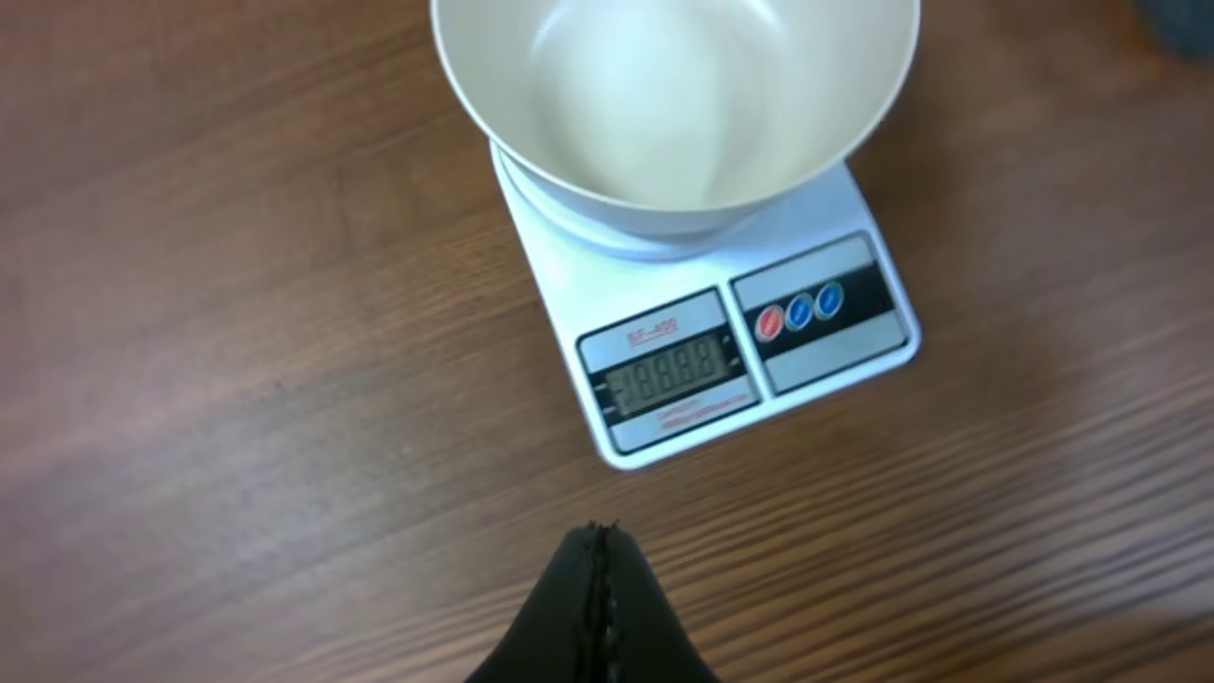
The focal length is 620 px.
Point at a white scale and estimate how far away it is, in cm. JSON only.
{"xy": [717, 329], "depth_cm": 27.2}
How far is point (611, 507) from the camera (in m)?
0.279
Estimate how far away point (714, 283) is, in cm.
27.3
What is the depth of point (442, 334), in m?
0.295
